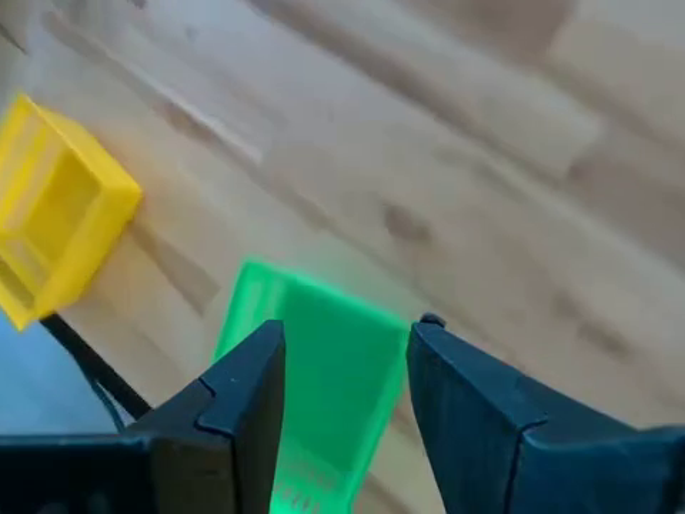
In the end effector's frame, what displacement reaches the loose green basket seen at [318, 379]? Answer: That's 0.2 cm left, 13.5 cm down and 17.5 cm forward.
